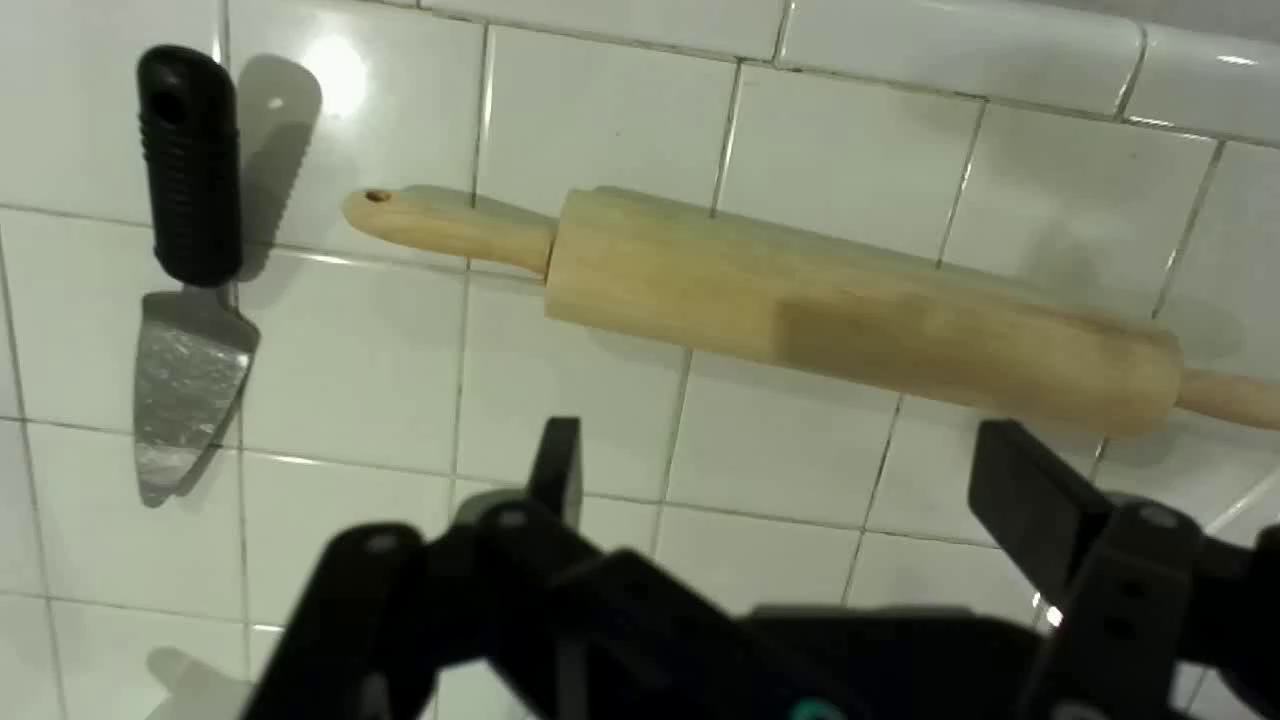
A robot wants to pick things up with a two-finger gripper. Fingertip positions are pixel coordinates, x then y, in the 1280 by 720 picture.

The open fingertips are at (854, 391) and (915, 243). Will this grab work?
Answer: Yes

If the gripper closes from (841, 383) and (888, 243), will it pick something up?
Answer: Yes

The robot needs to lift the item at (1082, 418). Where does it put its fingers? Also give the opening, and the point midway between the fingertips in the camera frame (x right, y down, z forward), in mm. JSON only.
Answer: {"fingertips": [[834, 387], [883, 238]], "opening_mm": 71, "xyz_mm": [98, -21, 331]}

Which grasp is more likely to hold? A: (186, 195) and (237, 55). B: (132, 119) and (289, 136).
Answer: B

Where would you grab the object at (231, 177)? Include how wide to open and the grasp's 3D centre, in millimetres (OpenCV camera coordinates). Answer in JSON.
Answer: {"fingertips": [[128, 141], [293, 184]], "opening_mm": 73, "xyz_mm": [-194, -90, 331]}

